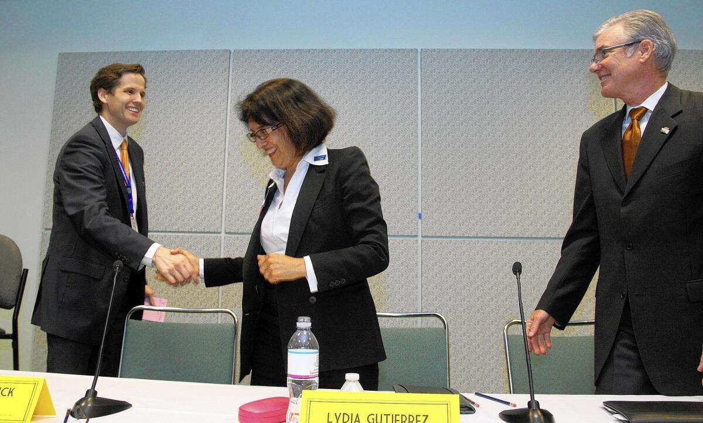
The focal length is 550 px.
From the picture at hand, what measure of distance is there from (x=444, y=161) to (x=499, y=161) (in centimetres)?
32

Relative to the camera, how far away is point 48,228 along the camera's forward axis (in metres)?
3.40

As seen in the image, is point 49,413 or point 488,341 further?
point 488,341

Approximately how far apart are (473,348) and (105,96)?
7.64ft

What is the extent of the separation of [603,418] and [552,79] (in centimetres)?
251

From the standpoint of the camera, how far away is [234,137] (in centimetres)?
337

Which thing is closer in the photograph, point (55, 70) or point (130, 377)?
point (130, 377)

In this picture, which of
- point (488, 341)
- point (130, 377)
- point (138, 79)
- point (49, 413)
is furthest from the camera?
point (488, 341)

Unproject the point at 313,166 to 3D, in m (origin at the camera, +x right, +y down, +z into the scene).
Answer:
(-0.13, -0.16, 1.90)

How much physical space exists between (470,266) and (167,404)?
2.22 meters

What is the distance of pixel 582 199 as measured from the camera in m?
1.91

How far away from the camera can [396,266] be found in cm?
324

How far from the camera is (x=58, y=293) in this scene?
2.09 metres

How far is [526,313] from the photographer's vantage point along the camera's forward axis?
3.21 metres

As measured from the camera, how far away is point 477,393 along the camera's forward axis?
4.92 ft

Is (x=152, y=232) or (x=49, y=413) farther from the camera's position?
(x=152, y=232)

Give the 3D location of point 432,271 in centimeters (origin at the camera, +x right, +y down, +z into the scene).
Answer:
(47, 35, 323)

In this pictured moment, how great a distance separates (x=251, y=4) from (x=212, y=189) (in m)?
1.23

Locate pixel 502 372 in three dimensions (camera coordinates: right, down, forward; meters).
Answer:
(0.86, 0.91, 3.14)

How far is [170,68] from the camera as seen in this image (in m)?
3.43

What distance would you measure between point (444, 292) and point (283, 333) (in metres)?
1.66

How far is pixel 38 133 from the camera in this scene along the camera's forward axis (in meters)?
3.54

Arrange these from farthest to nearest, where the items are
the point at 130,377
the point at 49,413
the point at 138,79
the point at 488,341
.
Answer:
the point at 488,341 > the point at 138,79 > the point at 130,377 > the point at 49,413
